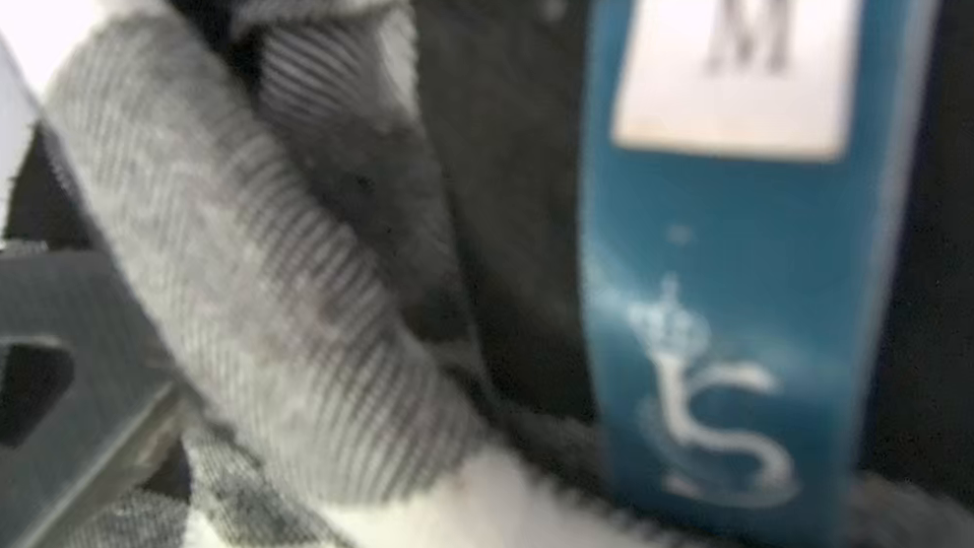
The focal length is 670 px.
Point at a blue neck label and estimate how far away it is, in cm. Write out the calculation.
Location: (761, 64)
Opposite edges: (582, 212), (893, 258)
Span in pixels = sqrt((893 - 582)^2 + (258 - 212)^2) = 314 px
Actual span ≈ 2.6 cm
Distance = focal length * actual span / span in pixels = 670 * 2.6 / 314 = 5.5 cm
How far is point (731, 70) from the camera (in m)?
0.05
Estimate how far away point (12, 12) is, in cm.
7.1
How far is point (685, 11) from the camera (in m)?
0.05
